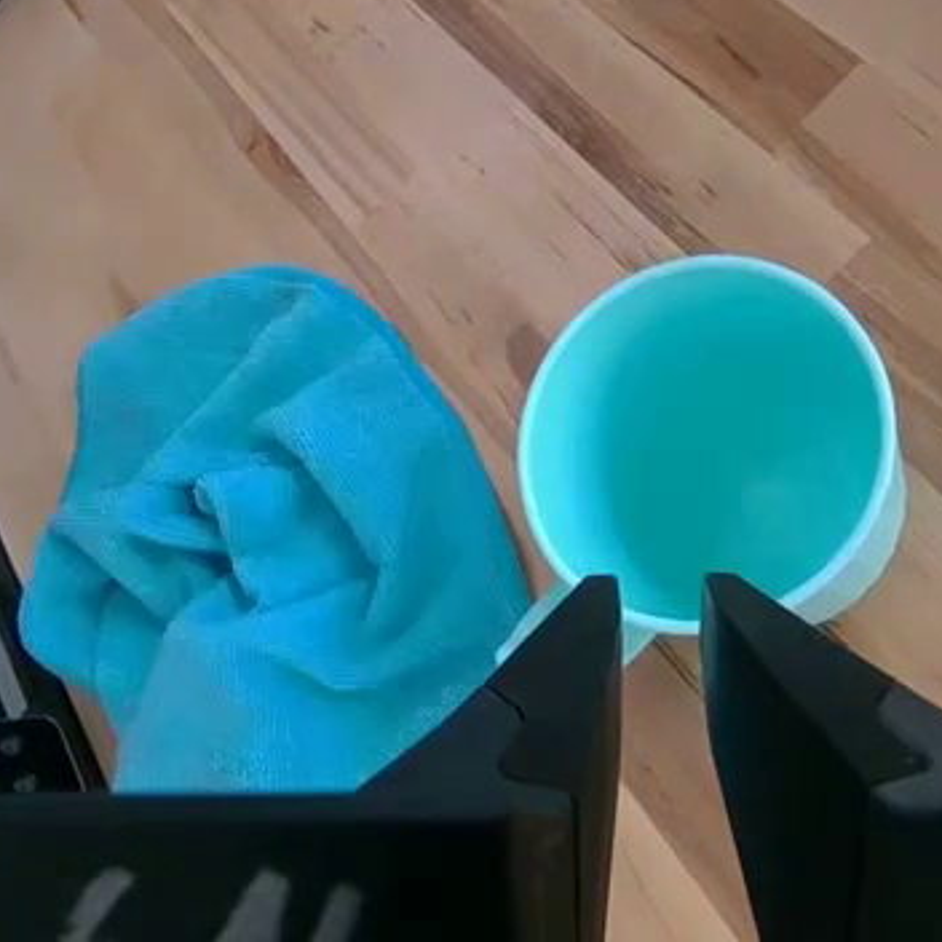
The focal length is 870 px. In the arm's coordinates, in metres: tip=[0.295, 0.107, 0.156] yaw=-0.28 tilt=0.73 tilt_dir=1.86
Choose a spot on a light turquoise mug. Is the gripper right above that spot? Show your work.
Light turquoise mug: at (710, 461)
Where the gripper would land: (865, 649)
Gap right in the image ≈ -0.043 m
Gap up in the image ≈ 0.058 m
Image right, in the arm's axes = (cos(yaw), sin(yaw)) = (cos(-0.28), sin(-0.28)) = (0.961, -0.276)
Image up, in the arm's axes = (-sin(yaw), cos(yaw)) = (0.276, 0.961)
Move = gap right × image right + gap up × image up = -0.043 × (0.961, -0.276) + 0.058 × (0.276, 0.961) = (-0.025, 0.068) m
New position = tip + move = (0.295, 0.107) + (-0.025, 0.068) = (0.270, 0.175) m
Distance to move = √((-0.025)² + 0.068²) = 0.072 m
Lined up (within 0.02 m)? 0.072 ≥ 0.02, so no
